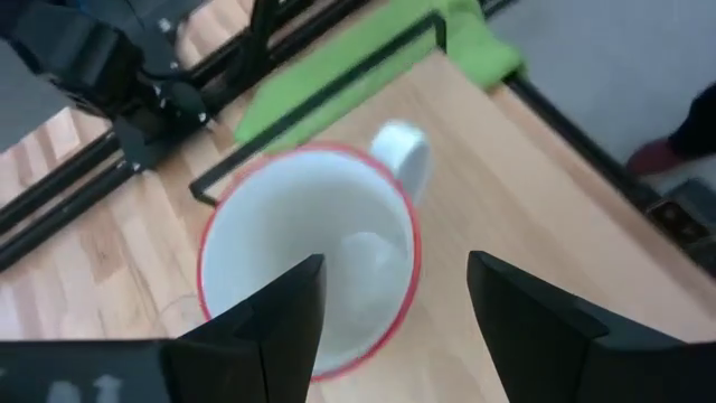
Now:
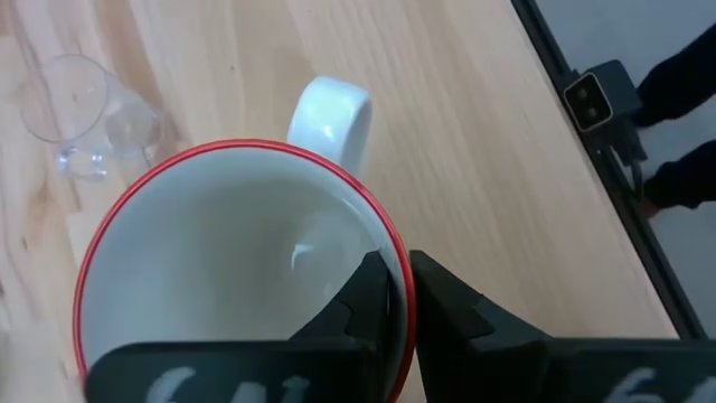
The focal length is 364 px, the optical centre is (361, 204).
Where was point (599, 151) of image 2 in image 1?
[710, 263]
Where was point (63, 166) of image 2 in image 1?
hidden
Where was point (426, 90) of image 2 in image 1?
hidden
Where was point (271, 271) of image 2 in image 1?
out of view
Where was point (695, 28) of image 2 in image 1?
out of view
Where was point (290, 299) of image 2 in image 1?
out of view
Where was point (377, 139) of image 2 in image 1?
hidden
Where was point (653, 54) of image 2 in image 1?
[685, 84]
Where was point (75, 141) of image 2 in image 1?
hidden
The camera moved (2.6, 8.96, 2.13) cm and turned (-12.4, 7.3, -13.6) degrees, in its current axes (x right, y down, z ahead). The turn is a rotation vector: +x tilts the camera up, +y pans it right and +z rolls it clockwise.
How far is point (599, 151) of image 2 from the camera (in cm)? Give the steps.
Match in image 1: (710, 263)
Lens distortion: small
With the camera's turn undone = (710, 263) rotated by (12.4, -7.3, 13.6) degrees = (611, 247)
Disparity in y = 247 - 151 = 96 px
Pixels from centre = 247 - 204 = 43 px
Depth = (focal length * move down - pixels from centre * move ahead) / disparity = (364 * 8.96 - 43 * 2.13) / 96 = (3261.44 - 91.59) / 96 = 3169.85 / 96 = 33.0 cm
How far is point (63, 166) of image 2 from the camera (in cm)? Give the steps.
Match in image 1: hidden, so can't triangulate
Estimated depth ~ 36.4 cm
